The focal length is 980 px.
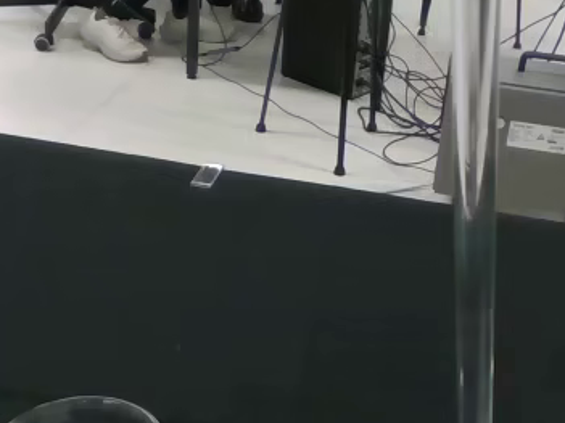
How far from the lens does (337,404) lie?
0.59 meters

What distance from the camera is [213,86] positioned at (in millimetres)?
3213

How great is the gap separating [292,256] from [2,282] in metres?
0.20

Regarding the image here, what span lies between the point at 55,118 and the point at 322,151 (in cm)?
77.6

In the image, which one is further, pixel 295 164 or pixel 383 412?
pixel 295 164

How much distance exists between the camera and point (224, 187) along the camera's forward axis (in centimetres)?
83.9

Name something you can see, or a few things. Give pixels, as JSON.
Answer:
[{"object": "glass rod", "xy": [474, 275]}]

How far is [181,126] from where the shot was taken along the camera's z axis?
290.4cm

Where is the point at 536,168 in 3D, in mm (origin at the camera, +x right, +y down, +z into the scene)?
(610, -104, 2330)

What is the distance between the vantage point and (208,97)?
312.5cm

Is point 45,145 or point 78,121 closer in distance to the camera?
point 45,145

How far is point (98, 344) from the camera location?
62.9 centimetres

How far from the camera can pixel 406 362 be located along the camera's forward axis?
0.63m

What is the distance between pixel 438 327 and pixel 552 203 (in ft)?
5.86

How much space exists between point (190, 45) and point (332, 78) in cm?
49.5

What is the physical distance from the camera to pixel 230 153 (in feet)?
9.06

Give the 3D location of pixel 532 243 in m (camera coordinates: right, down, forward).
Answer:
(0.203, 0.026, 0.790)

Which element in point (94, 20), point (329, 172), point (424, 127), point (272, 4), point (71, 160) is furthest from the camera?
point (272, 4)
